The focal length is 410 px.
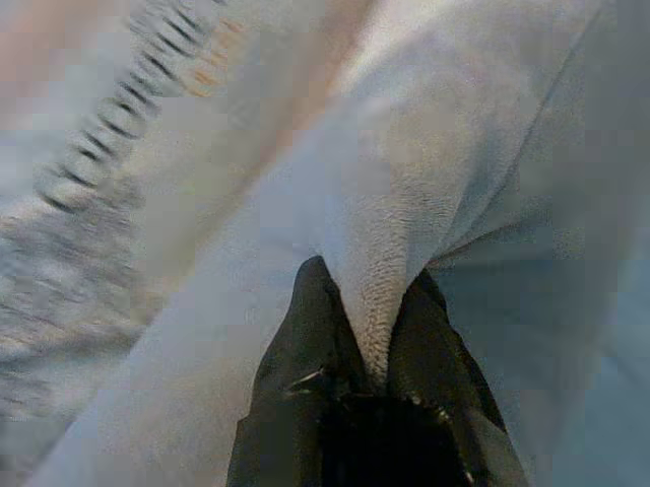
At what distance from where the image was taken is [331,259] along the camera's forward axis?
71 millimetres

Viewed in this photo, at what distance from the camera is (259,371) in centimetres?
6.7

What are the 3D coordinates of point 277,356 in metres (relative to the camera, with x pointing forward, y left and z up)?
(0.065, 0.007, -0.018)

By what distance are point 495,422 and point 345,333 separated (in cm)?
2.6

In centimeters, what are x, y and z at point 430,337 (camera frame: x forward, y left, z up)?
(6.3, -1.6, -1.5)

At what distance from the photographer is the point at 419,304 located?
6.7 cm

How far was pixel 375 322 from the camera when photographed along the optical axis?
64mm

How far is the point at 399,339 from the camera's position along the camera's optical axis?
0.063 meters

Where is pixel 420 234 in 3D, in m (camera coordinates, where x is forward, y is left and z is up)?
(0.072, -0.017, 0.001)

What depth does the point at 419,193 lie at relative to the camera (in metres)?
0.076

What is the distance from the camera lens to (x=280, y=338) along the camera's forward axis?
6.7 centimetres

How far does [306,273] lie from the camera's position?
2.86 inches

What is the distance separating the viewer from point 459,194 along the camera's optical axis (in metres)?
0.080
